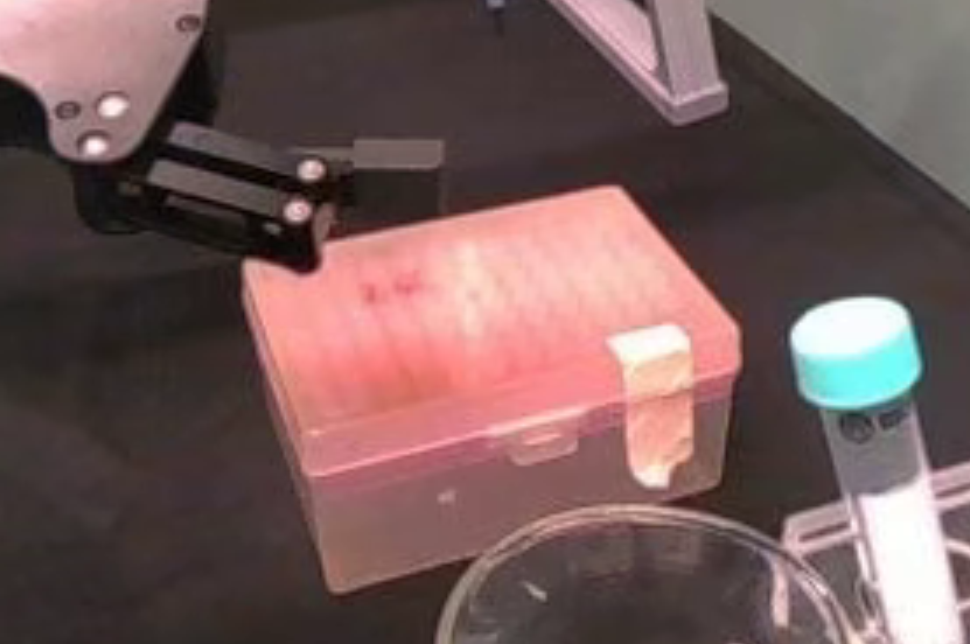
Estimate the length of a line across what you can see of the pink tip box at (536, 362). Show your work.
Physical span ≈ 11.8 cm
Edge pixels: (283, 431), (722, 312)
Span in the image = √((722 - 283)² + (431 - 312)²) = 455 px
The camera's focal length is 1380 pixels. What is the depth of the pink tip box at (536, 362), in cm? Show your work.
Depth = focal length · physical span / span in the image = 1380 · 11.8 / 455 = 35.8 cm
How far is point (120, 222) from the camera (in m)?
0.279
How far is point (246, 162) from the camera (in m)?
0.273
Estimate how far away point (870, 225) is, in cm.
50.3
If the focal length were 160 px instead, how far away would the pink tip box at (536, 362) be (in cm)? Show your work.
Depth = focal length · physical span / span in the image = 160 · 11.8 / 455 = 4.1 cm
